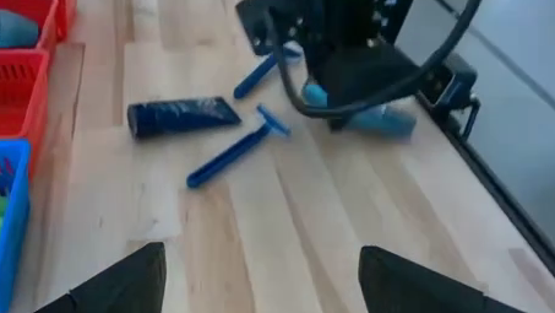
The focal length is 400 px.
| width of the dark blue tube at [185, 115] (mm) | 31 |
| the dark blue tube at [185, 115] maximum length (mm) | 99 |
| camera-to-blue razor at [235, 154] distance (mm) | 348 |
